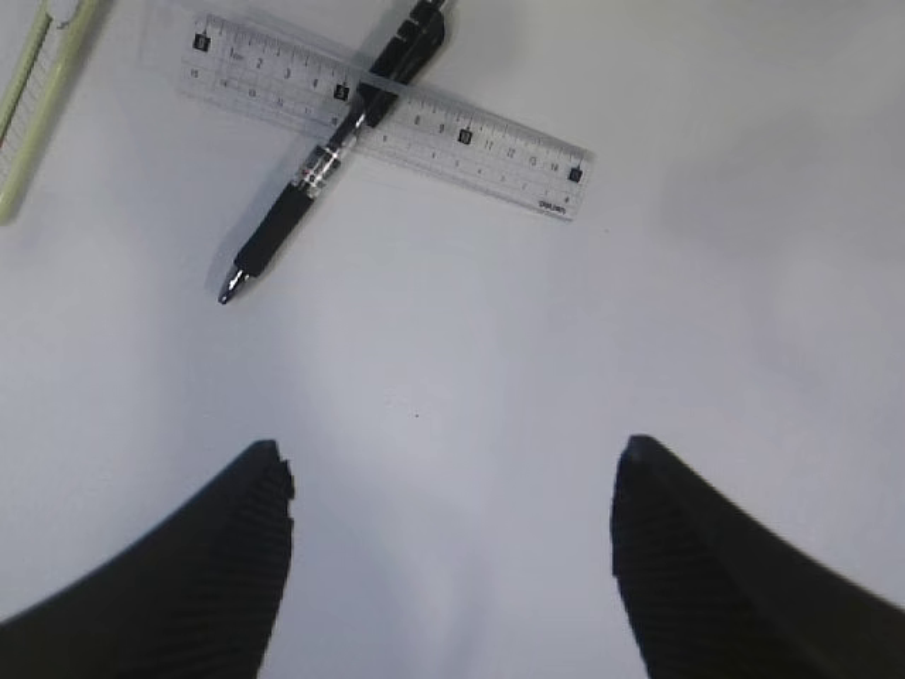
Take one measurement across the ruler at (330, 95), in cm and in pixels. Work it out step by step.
Actual size ≈ 16.1 cm
Edges: (181, 45), (588, 181)
Apparent size = √((588 - 181)² + (181 - 45)²) = 429 px
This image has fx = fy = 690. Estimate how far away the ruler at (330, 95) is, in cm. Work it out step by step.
Depth = focal length × actual size / apparent size = 690 × 16.1 / 429 = 25.9 cm
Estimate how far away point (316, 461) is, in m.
0.297
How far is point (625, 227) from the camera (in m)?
0.296
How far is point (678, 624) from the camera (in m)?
0.092
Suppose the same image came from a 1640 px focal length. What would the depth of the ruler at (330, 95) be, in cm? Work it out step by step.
Depth = focal length × actual size / apparent size = 1640 × 16.1 / 429 = 61.5 cm
